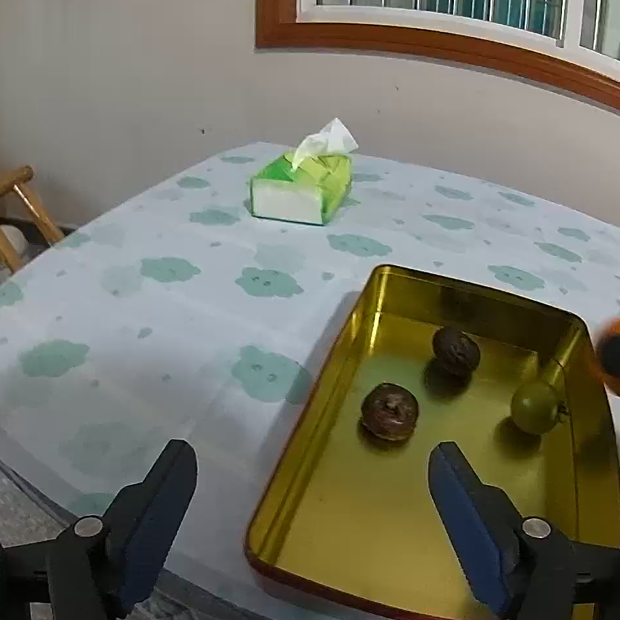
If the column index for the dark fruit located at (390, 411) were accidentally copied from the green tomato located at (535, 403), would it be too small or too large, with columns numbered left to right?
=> Too large
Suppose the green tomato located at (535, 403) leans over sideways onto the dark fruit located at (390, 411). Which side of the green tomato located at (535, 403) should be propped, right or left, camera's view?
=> Left
